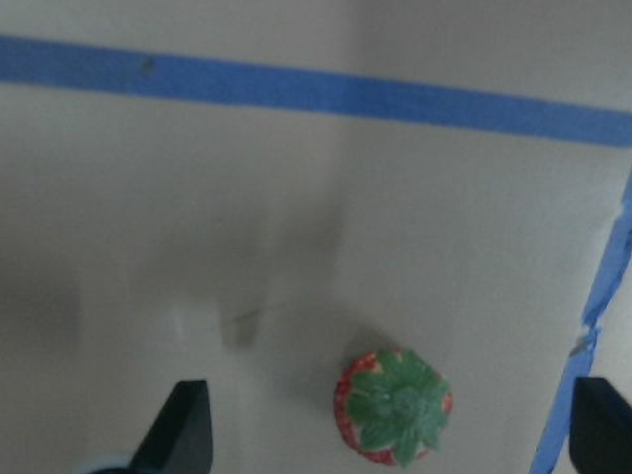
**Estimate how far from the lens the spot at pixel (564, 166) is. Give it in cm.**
~16.9 cm.

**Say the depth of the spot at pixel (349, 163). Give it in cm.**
~15.6 cm.

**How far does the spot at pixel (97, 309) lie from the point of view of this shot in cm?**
~15.8 cm.

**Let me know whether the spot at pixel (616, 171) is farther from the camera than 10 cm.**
Yes.

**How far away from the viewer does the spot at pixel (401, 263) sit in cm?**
~17.0 cm.

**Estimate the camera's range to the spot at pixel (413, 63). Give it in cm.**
~15.0 cm.

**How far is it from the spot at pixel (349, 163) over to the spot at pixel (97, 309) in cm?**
~7.4 cm.

